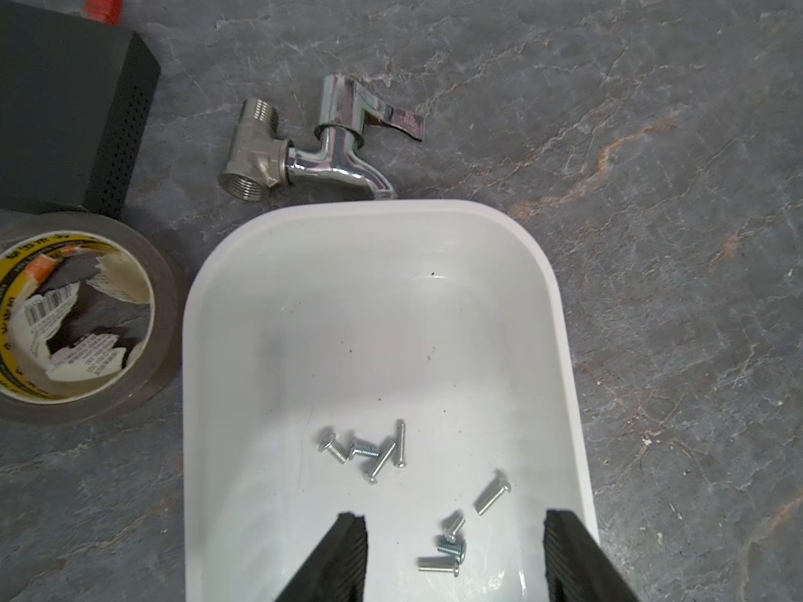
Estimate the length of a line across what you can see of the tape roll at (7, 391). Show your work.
Physical size ≈ 9.8 cm
Edges: (51, 424), (75, 212)
Apparent size = √((75 − 51)² + (424 − 212)²) = 213 px
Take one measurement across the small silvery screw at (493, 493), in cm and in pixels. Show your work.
Physical size ≈ 2.4 cm
Edges: (479, 514), (505, 478)
Apparent size = √((505 − 479)² + (514 − 478)²) = 44 px
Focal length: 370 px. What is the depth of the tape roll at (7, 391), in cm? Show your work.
Depth = focal length × physical size ÷ apparent size = 370 × 9.8 ÷ 213 = 17.0 cm
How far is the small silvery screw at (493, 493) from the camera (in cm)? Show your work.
Depth = focal length × physical size ÷ apparent size = 370 × 2.4 ÷ 44 = 20.2 cm
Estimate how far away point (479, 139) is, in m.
0.259
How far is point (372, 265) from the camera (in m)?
0.211
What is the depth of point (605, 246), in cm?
26.2
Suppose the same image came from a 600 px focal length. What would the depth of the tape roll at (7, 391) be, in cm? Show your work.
Depth = focal length × physical size ÷ apparent size = 600 × 9.8 ÷ 213 = 27.6 cm
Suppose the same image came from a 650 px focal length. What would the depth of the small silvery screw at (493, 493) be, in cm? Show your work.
Depth = focal length × physical size ÷ apparent size = 650 × 2.4 ÷ 44 = 35.5 cm
